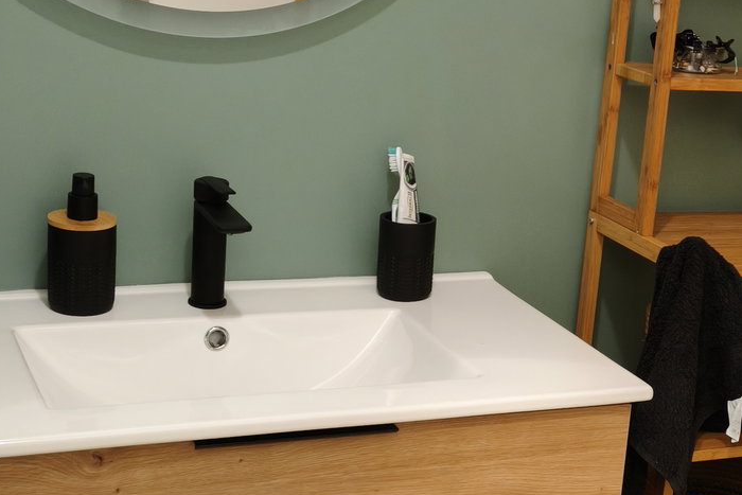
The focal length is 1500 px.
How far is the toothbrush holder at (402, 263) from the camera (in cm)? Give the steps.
Endpoints: (420, 213), (415, 301)
True span: about 11.4 cm
Span in pixels = sqrt((420 - 415)^2 + (301 - 213)^2) = 88 px
Depth = focal length * true span / span in pixels = 1500 * 11.4 / 88 = 194.3 cm
